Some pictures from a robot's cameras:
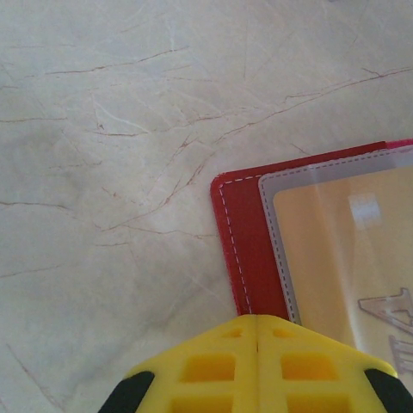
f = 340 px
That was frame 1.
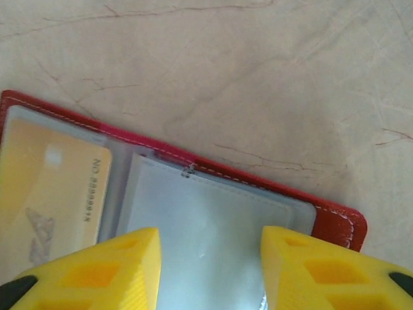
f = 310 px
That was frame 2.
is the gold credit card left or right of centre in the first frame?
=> Right
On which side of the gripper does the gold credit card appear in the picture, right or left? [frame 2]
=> Left
